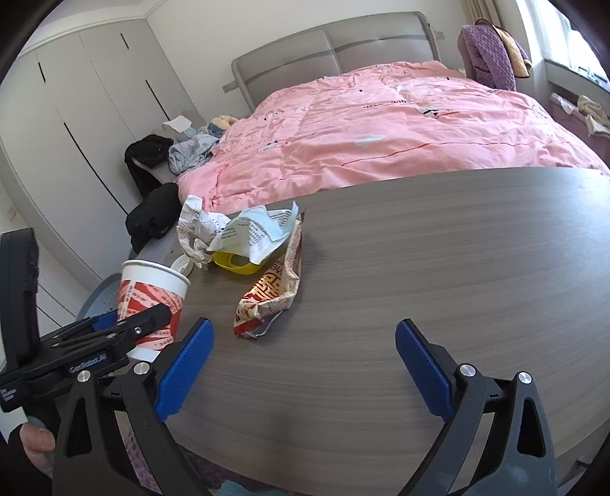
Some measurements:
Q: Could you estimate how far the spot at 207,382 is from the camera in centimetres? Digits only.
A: 17.1
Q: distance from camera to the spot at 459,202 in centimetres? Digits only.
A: 20.0
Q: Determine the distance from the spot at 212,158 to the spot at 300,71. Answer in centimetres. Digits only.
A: 120.4
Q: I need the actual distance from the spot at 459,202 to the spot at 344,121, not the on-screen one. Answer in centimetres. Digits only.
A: 63.1
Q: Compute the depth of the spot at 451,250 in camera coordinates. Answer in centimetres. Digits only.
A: 17.1
